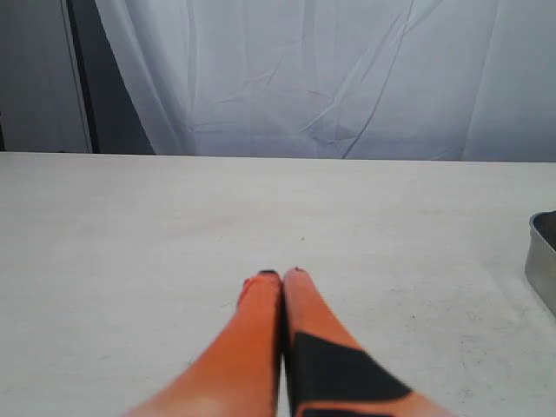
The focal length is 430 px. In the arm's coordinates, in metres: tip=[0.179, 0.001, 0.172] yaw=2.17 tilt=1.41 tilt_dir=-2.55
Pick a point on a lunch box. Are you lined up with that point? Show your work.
Lunch box: at (543, 261)
Where the gripper would land if it went straight down: below the image
Gap right in the image: about 0.263 m
Gap up in the image: about 0.232 m
Image right, in the arm's axes = (cos(yaw), sin(yaw)) = (cos(2.17), sin(2.17)) = (-0.564, 0.826)
Image up, in the arm's axes = (-sin(yaw), cos(yaw)) = (-0.826, -0.564)
Move = gap right * image right + gap up * image up = 0.263 * (-0.564, 0.826) + 0.232 * (-0.826, -0.564) = (-0.340, 0.086) m
Target = tip + move = (0.179, 0.001) + (-0.340, 0.086) = (-0.161, 0.087) m
Distance to move = sqrt((-0.340)^2 + 0.086^2) = 0.351 m
Lined up (within 0.02 m)? 0.351 >= 0.02, so no
